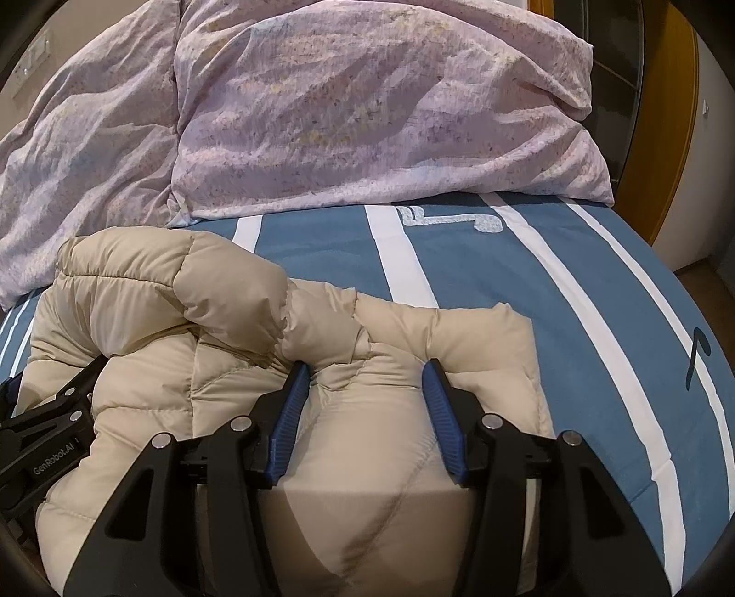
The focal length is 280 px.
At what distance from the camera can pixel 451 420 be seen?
7.9 centimetres

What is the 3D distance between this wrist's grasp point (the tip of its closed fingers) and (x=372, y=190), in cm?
18.5

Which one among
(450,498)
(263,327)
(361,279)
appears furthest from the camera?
(361,279)

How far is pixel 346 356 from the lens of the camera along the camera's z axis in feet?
0.395

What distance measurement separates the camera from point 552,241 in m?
0.211

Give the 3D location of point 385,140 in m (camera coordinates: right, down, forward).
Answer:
(0.017, -0.153, 0.242)

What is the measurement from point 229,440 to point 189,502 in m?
0.024

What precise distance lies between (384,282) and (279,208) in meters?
0.150

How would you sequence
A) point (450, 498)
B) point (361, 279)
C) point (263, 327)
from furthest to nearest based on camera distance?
1. point (361, 279)
2. point (263, 327)
3. point (450, 498)

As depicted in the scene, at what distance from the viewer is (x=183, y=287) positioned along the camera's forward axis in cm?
9.3

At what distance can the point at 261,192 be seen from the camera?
0.262 meters

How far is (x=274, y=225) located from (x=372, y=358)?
0.181 m

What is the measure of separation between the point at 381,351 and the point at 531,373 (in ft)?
0.226

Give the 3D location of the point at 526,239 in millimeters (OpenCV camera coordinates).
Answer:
(138, -53, 214)

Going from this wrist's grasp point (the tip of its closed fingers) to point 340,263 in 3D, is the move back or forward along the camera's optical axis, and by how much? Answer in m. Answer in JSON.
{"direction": "forward", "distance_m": 0.073}

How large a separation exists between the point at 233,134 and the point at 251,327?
234 mm

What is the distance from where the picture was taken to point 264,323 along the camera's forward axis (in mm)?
109

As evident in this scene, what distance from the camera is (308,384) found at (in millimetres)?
111

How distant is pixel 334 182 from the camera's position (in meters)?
0.255

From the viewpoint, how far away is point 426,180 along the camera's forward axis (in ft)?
0.827

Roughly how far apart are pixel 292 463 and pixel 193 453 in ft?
0.104

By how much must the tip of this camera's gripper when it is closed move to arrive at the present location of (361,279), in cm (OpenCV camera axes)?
(-0.5, -5.0, 6.0)

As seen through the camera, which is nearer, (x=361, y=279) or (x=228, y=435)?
(x=228, y=435)

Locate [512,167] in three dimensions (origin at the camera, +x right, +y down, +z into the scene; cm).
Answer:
(15.1, -13.7, 24.3)

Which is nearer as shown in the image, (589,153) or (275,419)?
(275,419)

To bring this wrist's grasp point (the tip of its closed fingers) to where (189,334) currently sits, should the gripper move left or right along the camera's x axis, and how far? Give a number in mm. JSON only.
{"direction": "left", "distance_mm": 81}

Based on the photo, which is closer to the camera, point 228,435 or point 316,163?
point 228,435
